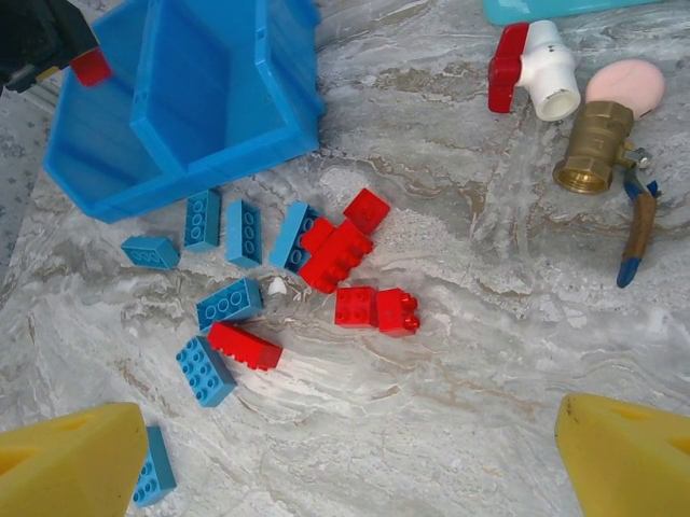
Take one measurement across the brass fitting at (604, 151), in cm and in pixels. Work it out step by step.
Physical size ≈ 4.2 cm
Edge pixels: (571, 137), (629, 162)
Apparent size = sqrt((629 - 571)^2 + (162 - 137)^2) = 63 px
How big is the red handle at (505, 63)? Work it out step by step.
Physical size ≈ 6.6 cm
Edge pixels: (497, 112), (512, 25)
Apparent size = sqrt((512 - 497)^2 + (112 - 25)^2) = 88 px
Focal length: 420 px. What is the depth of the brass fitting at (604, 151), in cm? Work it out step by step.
Depth = focal length * physical size / apparent size = 420 * 4.2 / 63 = 28.0 cm
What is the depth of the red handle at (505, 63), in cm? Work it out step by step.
Depth = focal length * physical size / apparent size = 420 * 6.6 / 88 = 31.5 cm
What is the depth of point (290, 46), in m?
0.420
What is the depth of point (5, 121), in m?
0.730
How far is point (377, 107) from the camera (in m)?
0.423
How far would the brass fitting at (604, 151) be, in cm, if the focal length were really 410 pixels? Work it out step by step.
Depth = focal length * physical size / apparent size = 410 * 4.2 / 63 = 27.3 cm
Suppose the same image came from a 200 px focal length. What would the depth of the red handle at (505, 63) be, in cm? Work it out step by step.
Depth = focal length * physical size / apparent size = 200 * 6.6 / 88 = 15.0 cm
